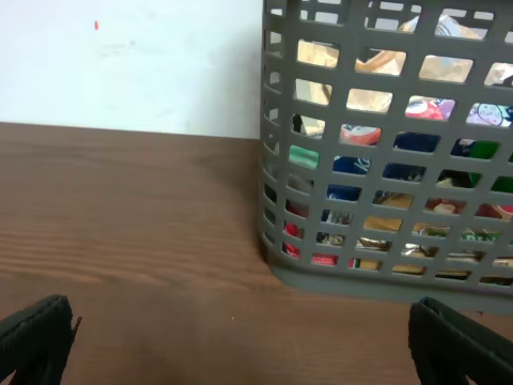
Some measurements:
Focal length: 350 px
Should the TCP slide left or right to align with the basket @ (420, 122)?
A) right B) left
A
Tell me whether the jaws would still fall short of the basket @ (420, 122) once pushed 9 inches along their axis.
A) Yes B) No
B
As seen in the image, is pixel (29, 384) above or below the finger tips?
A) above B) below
B
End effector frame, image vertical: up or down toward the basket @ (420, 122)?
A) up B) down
A
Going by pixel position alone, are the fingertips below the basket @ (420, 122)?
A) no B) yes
B
